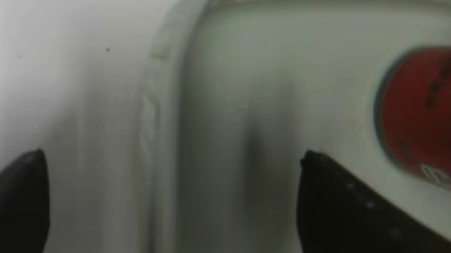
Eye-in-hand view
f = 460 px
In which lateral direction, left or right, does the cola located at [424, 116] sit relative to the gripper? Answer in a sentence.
The side of the gripper that the cola located at [424, 116] is on is the right.
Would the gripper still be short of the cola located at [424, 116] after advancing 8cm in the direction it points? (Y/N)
N
